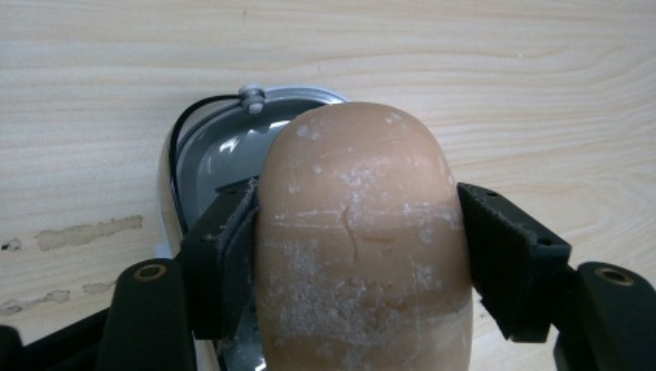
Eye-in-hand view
grey soap dish pixel:
column 225, row 146
viewer distance to the spot at pixel column 95, row 158:
15 cm
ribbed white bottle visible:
no
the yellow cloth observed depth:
not in view
